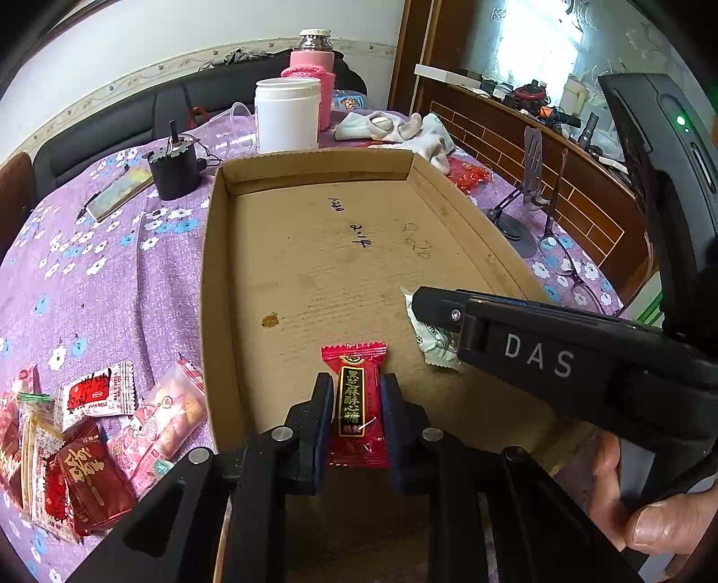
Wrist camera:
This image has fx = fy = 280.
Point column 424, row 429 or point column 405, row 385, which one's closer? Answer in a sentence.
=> Point column 424, row 429 sits closer.
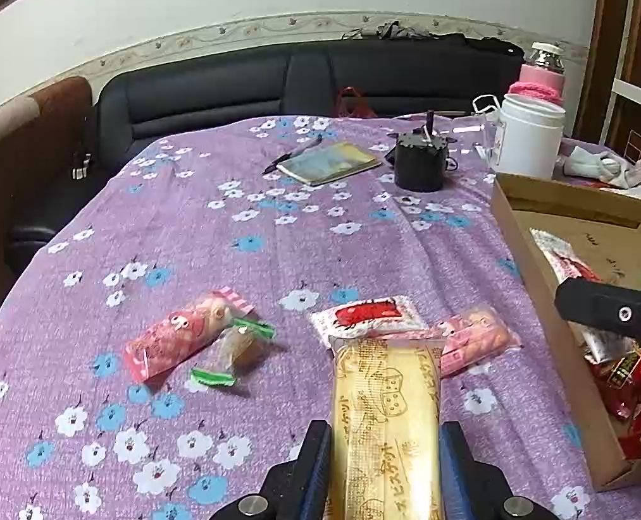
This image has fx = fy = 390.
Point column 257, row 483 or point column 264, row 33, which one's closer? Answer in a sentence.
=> Point column 257, row 483 sits closer.
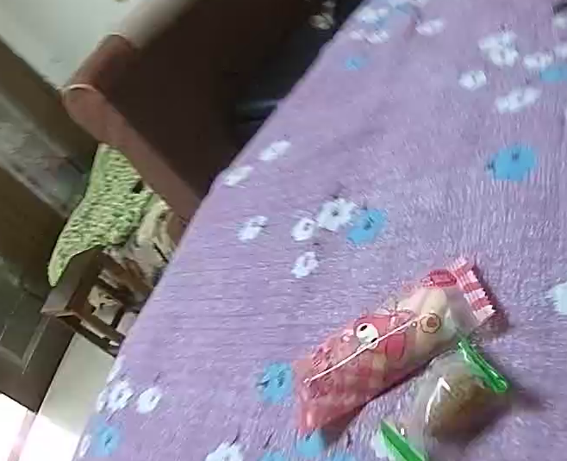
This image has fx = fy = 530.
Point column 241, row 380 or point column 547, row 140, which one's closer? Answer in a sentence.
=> Point column 547, row 140 sits closer.
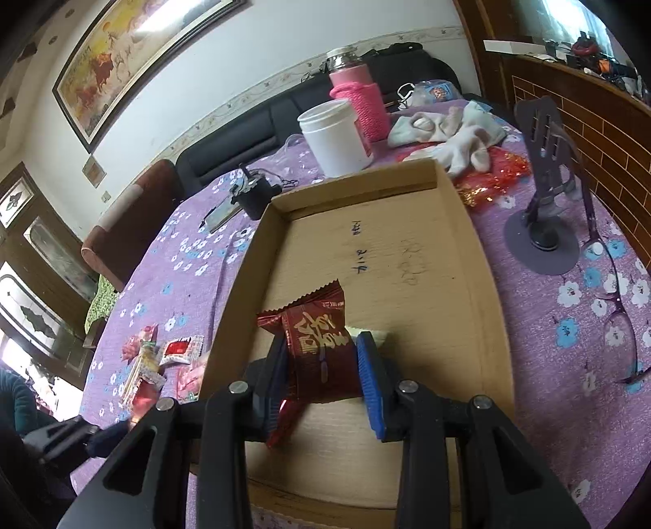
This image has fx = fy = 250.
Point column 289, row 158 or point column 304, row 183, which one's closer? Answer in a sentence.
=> Point column 304, row 183 sits closer.
